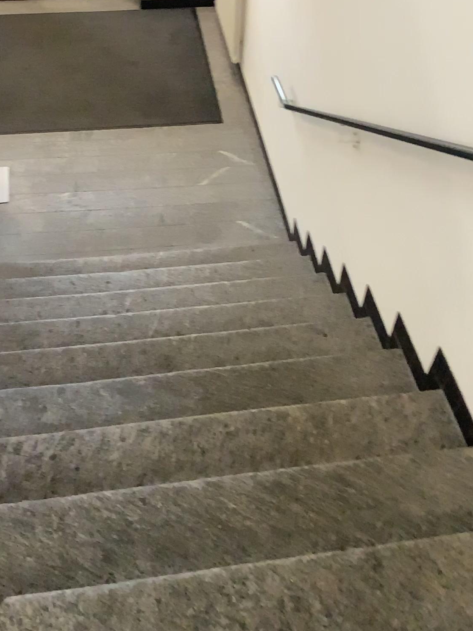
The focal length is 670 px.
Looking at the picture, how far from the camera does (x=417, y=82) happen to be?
6.89ft

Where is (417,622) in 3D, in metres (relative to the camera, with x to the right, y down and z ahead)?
(0.38, 0.64, 1.43)

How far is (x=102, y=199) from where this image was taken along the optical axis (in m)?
4.57

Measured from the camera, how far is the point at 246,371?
2.54 meters

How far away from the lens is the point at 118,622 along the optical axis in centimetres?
140

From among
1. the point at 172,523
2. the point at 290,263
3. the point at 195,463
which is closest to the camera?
the point at 172,523

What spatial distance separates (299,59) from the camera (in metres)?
3.41

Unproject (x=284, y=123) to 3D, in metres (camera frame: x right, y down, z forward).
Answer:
(0.27, -1.10, 3.84)

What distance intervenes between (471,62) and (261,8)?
2.94 m

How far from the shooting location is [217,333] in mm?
2888

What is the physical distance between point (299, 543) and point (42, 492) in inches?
28.9

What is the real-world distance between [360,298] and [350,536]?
4.43 ft

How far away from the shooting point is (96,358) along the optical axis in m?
2.66

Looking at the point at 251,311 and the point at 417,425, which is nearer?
the point at 417,425

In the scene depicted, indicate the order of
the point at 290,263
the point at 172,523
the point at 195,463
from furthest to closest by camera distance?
the point at 290,263 > the point at 195,463 > the point at 172,523

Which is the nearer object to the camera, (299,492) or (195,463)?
(299,492)

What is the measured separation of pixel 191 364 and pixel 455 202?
1.16m

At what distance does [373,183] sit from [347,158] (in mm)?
308

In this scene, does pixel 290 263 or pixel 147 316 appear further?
pixel 290 263

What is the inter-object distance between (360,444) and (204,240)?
2.40 m

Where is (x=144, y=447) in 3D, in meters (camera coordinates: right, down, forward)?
(-0.28, 0.40, 2.06)

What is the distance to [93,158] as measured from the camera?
4852 mm

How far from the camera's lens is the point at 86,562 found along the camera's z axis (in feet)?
5.35
